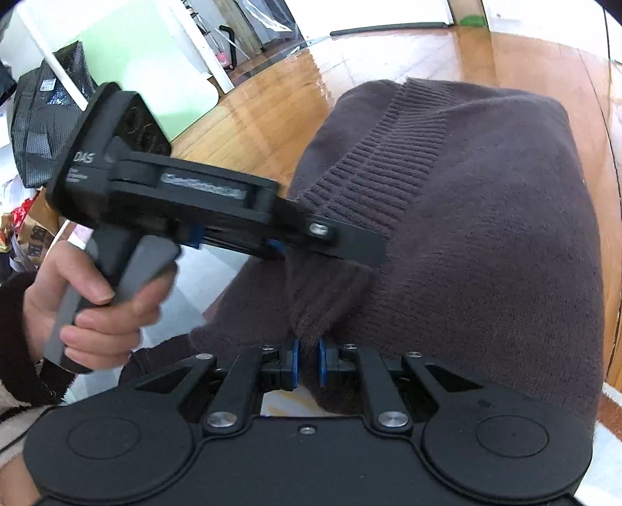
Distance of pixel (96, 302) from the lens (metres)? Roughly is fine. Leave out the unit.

0.12

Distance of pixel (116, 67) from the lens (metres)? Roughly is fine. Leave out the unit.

0.60

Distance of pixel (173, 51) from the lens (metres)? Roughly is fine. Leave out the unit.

0.72

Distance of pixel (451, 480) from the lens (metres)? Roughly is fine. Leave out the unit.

0.04

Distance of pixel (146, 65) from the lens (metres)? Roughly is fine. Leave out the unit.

0.68

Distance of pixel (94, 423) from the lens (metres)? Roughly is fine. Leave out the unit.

0.04

